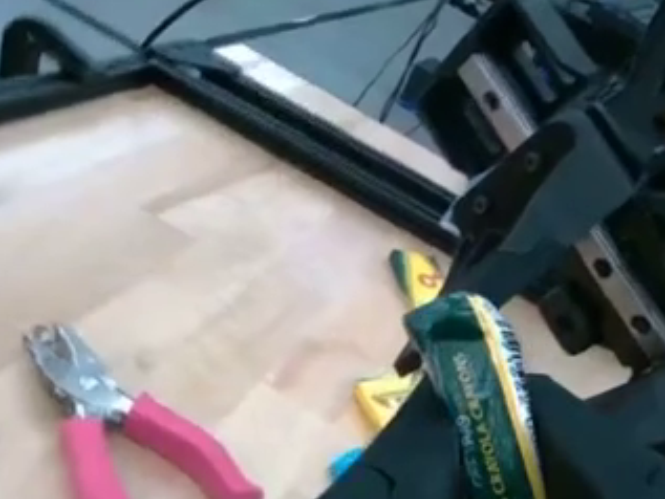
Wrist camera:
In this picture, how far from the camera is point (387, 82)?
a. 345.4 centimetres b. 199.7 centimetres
a
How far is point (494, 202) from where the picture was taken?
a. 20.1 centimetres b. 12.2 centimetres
a
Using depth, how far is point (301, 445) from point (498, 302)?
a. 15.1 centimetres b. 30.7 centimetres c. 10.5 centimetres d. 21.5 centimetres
d
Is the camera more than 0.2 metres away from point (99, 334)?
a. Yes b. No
a
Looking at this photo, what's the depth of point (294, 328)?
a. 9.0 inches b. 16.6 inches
b
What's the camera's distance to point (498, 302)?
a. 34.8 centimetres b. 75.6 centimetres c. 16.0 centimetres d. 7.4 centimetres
c
